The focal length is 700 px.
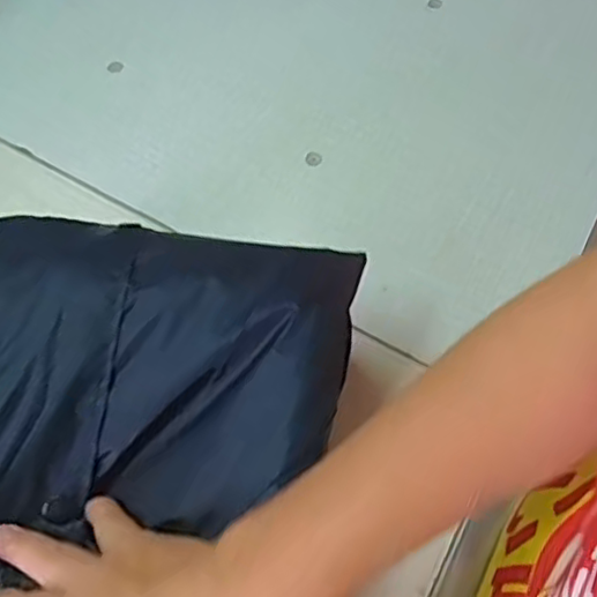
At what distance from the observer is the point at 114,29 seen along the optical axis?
68.4 cm

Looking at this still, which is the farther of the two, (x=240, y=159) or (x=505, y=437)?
(x=240, y=159)

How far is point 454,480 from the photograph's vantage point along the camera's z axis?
30.2 cm

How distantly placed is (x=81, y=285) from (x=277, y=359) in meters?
0.125

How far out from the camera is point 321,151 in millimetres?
597

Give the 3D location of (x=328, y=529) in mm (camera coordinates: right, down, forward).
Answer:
(14, 92, 301)

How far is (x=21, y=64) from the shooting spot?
2.204 feet

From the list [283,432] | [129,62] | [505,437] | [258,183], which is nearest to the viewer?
[505,437]

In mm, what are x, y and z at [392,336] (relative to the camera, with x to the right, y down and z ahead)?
(71, 27, 523)

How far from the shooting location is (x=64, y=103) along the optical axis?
645 mm

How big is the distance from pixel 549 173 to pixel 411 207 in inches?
5.54

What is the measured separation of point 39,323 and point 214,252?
0.332 feet

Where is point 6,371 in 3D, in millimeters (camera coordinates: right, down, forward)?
(-151, 35, 396)

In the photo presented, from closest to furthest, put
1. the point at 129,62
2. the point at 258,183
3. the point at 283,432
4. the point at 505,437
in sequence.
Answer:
the point at 505,437, the point at 283,432, the point at 258,183, the point at 129,62

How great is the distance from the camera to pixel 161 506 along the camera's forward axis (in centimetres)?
36.9

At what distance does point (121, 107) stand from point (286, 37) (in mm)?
173

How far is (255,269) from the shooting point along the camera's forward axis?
0.420 m

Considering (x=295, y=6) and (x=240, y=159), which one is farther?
(x=295, y=6)

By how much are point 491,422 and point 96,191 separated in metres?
0.410

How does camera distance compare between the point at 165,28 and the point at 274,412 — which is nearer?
the point at 274,412

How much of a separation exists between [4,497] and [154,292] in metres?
0.122

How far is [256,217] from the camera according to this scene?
22.46 inches

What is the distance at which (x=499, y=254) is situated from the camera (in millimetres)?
545
